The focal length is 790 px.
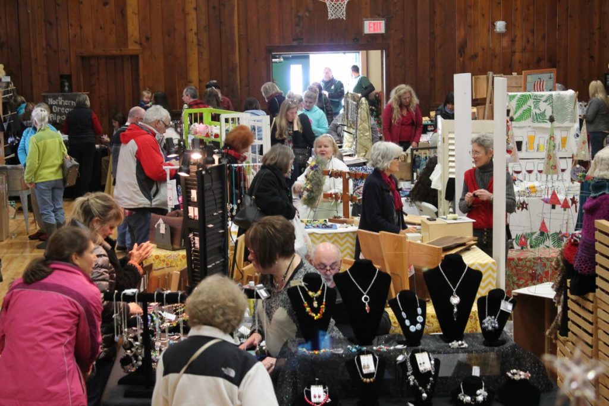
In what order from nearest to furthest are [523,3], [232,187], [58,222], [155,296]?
[155,296] < [232,187] < [58,222] < [523,3]

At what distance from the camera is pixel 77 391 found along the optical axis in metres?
3.01

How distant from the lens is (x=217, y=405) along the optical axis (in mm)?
2391

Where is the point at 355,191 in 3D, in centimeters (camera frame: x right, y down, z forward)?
(43, -9, 656)

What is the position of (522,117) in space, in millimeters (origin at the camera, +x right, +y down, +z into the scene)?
(2030, -792, 7395)

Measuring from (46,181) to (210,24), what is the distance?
17.4ft

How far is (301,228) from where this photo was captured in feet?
17.3

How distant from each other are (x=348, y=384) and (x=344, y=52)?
9.93 metres

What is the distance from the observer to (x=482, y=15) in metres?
12.7

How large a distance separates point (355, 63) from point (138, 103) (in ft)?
13.7

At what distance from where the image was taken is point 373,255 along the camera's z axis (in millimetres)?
4703

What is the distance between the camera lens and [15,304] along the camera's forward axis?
9.87ft

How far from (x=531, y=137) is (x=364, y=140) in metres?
2.46

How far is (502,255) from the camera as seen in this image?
5.00 meters

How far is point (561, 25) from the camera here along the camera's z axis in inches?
506

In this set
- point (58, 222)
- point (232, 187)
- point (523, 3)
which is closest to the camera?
point (232, 187)

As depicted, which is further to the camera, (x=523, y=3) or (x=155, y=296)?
(x=523, y=3)

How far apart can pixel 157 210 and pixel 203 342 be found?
392 cm

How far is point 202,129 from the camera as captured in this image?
7.40 meters

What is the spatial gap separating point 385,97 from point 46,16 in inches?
213

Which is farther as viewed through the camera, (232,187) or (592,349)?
(232,187)

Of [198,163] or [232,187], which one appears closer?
[198,163]

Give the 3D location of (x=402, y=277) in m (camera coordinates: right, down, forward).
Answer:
(0.56, 0.42, 4.54)
